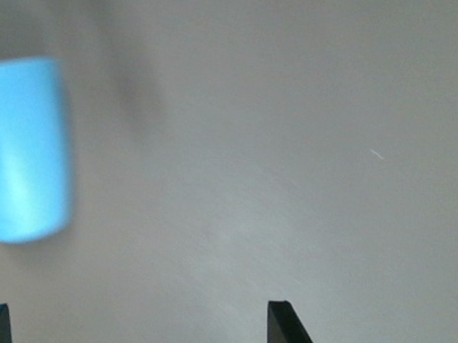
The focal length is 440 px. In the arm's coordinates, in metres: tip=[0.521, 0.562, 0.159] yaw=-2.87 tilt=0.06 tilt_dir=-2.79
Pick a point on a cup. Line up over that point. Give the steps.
Cup: pixel (5, 150)
Going straight down, the gripper lands at: (139, 212)
Gap right in the image ≈ -0.081 m
Gap up in the image ≈ 0.049 m
Image right, in the arm's axes = (cos(yaw), sin(yaw)) = (cos(-2.87), sin(-2.87)) = (-0.963, -0.268)
Image up, in the arm's axes = (-sin(yaw), cos(yaw)) = (0.268, -0.963)
Move = gap right * image right + gap up * image up = -0.081 * (-0.963, -0.268) + 0.049 * (0.268, -0.963) = (0.091, -0.025) m
Goal = tip + move = (0.521, 0.562) + (0.091, -0.025) = (0.612, 0.537) m
Distance to move = sqrt(0.091^2 + (-0.025)^2) = 0.094 m
Lined up already (within 0.02 m)? 0.094 >= 0.02, so no
